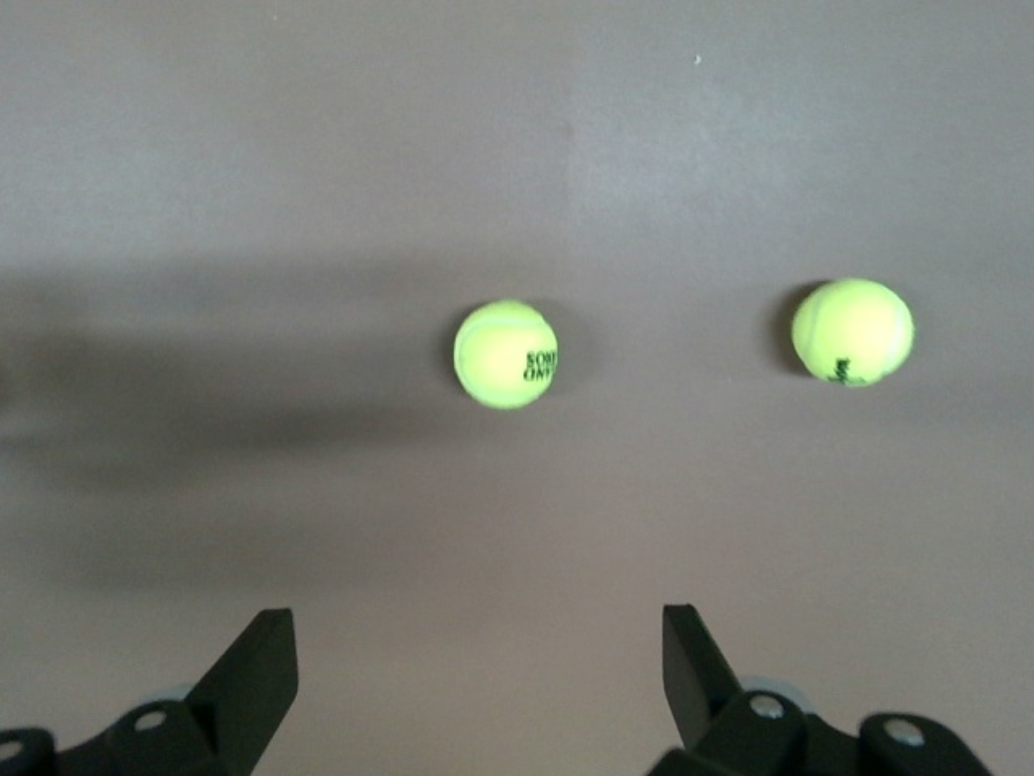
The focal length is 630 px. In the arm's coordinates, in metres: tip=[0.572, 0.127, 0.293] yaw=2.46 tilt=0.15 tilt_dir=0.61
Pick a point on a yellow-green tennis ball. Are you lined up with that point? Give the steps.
Yellow-green tennis ball: at (852, 327)
Spot straight below the gripper: (514, 395)
Error right in the image ~ 0.202 m
Error up in the image ~ 0.039 m
Image right, in the arm's axes = (cos(yaw), sin(yaw)) = (cos(2.46), sin(2.46)) = (-0.777, 0.630)
Image up, in the arm's axes = (-sin(yaw), cos(yaw)) = (-0.630, -0.777)
Move = error right * image right + error up * image up = 0.202 * (-0.777, 0.630) + 0.039 * (-0.630, -0.777) = (-0.182, 0.097) m
Goal = tip + move = (0.572, 0.127) + (-0.182, 0.097) = (0.390, 0.224) m
Length of the move = sqrt((-0.182)**2 + 0.097**2) = 0.206 m
Lined up (within 0.02 m)? 0.206 >= 0.02, so no
